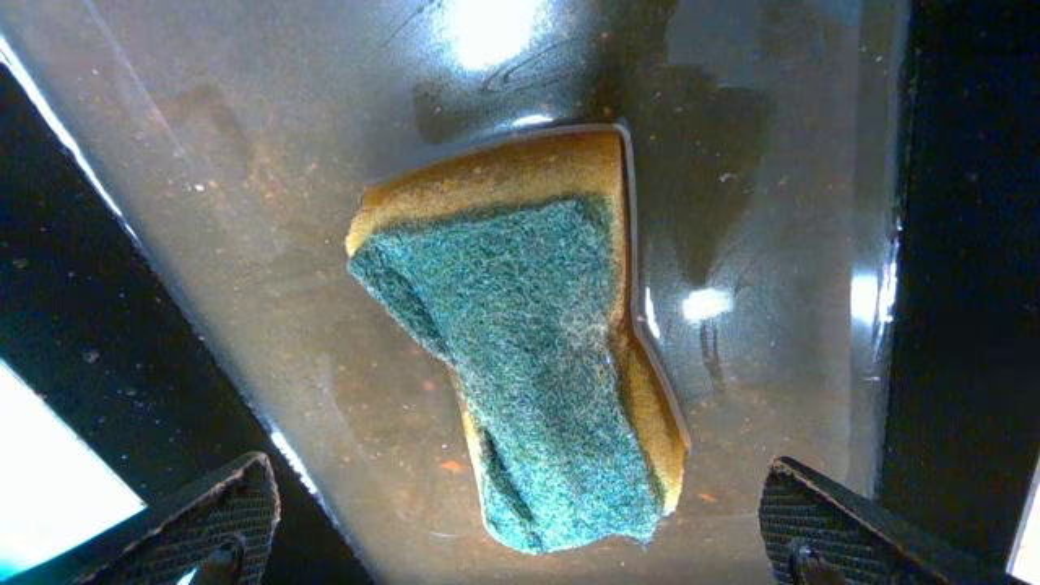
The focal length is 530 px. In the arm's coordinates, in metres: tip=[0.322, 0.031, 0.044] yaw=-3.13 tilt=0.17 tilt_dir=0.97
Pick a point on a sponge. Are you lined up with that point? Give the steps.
Sponge: at (528, 340)
Spot straight below the gripper: (523, 415)
Error right in the image ≈ 0.000 m
Error up in the image ≈ 0.019 m
Image right, in the arm's axes = (cos(yaw), sin(yaw)) = (cos(-3.13), sin(-3.13)) = (-1.000, -0.012)
Image up, in the arm's axes = (-sin(yaw), cos(yaw)) = (0.012, -1.000)
Move = error right × image right + error up × image up = 0.000 × (-1.000, -0.012) + 0.019 × (0.012, -1.000) = (0.000, -0.019) m
Goal = tip + move = (0.322, 0.031) + (0.000, -0.019) = (0.322, 0.012) m
Distance to move = √(0.000² + (-0.019)²) = 0.019 m
Lined up (within 0.02 m)? 0.019 < 0.02, so yes
